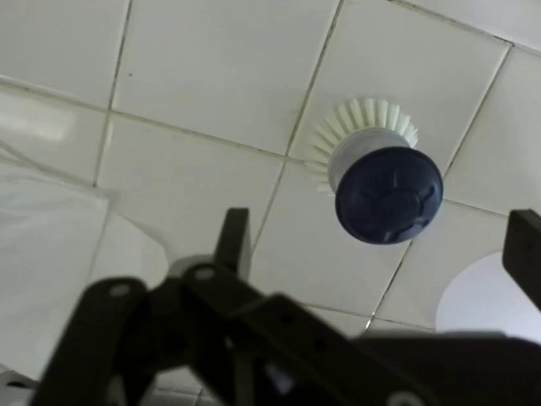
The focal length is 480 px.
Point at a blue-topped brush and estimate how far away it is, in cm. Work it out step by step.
Location: (379, 176)
Edge pixels: (334, 193), (416, 150)
Size in pixels = √((416 - 334)² + (193 - 150)²) = 93 px
True size ≈ 4.7 cm
Depth = focal length · true size / size in pixels = 480 · 4.7 / 93 = 24.3 cm
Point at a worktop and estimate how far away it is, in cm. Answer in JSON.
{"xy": [216, 34], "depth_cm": 27.2}
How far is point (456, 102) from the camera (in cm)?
30.6
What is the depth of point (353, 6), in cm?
27.3
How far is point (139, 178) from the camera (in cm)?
30.5
